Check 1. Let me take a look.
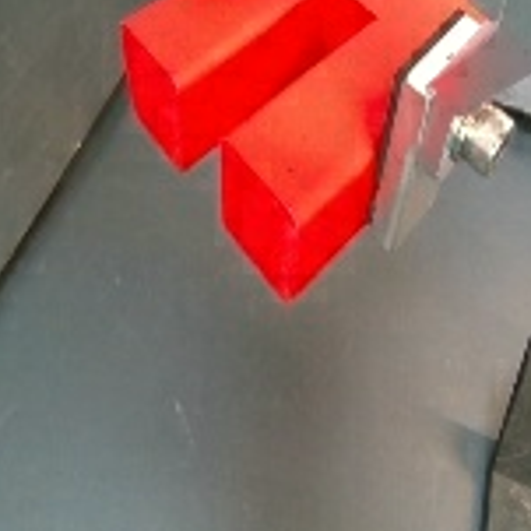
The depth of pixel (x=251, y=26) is 14.6 centimeters.
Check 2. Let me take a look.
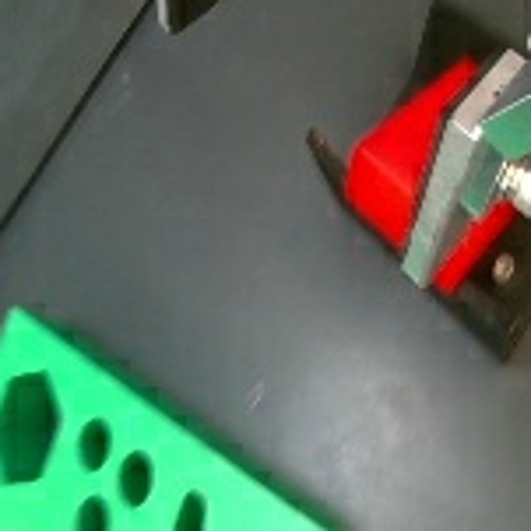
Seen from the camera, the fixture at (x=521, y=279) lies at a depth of 29.6 centimeters.
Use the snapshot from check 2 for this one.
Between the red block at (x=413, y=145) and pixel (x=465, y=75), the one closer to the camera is the red block at (x=413, y=145).
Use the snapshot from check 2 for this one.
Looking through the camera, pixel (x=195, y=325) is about 36.6 centimeters away.
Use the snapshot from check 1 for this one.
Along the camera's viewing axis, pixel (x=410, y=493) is 20.9 centimeters out.
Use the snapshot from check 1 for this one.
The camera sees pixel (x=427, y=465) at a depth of 21.4 centimeters.
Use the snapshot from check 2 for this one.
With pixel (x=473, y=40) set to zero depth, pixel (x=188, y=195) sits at 8.2 centimeters.
